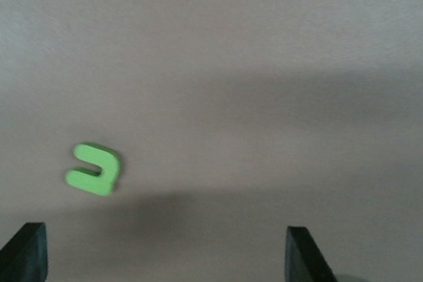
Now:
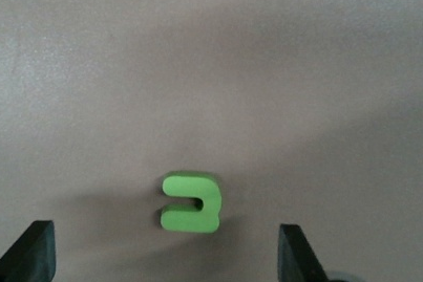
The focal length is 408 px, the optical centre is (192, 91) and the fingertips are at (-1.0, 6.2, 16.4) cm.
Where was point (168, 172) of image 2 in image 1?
[82, 141]
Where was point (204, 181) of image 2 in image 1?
[108, 156]
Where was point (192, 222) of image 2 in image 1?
[90, 184]
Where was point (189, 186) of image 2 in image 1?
[95, 156]
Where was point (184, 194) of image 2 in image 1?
[90, 161]
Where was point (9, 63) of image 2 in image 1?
out of view
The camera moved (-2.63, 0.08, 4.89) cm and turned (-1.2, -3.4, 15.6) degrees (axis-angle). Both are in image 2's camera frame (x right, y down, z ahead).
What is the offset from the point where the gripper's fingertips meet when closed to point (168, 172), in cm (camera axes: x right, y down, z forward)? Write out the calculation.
Same point in image 1: (82, 141)
Lens distortion: small
Without the rotation = (82, 141) rotated by (1.2, 3.4, -15.6) degrees = (124, 156)
Parallax in x = 124 - 168 = -44 px
Pixels from centre = 124 - 192 = -68 px
Depth = (focal length * move right - pixels from centre * move ahead) / parallax = (408 * (-2.63) - (-68) * 4.89) / (-44) = (-1073.04 - (-332.52)) / (-44) = -740.52 / (-44) = 16.8 cm
Right of the camera = (x - centre x) * depth / focal length = (168 - 192) * 16.8 / 408 = -1.0 cm
Down from the camera = (y - centre y) * depth / focal length = (172 - 91) * 16.8 / 408 = 3.3 cm
Offset = (right, down, depth) - fingertips = (-1.0, 3.3, 16.8) - (-1.0, 6.2, 16.4) = (0.0, -2.9, 0.4) cm
Is that point where the fingertips would close? no
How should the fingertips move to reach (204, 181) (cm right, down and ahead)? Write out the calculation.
Same point in image 1: (108, 156)
Lens distortion: small
Without the rotation = (108, 156) rotated by (1.2, 3.4, -15.6) degrees = (152, 163)
Parallax in x = 152 - 204 = -52 px
Pixels from centre = 152 - 192 = -40 px
Depth = (focal length * move right - pixels from centre * move ahead) / parallax = (408 * (-2.63) - (-40) * 4.89) / (-52) = (-1073.04 - (-195.6)) / (-52) = -877.44 / (-52) = 16.9 cm
Right of the camera = (x - centre x) * depth / focal length = (204 - 192) * 16.9 / 408 = 0.5 cm
Down from the camera = (y - centre y) * depth / focal length = (181 - 91) * 16.9 / 408 = 3.7 cm
Offset = (right, down, depth) - fingertips = (0.5, 3.7, 16.9) - (-1.0, 6.2, 16.4) = (1.5, -2.5, 0.5) cm
Is that point where the fingertips would close? no
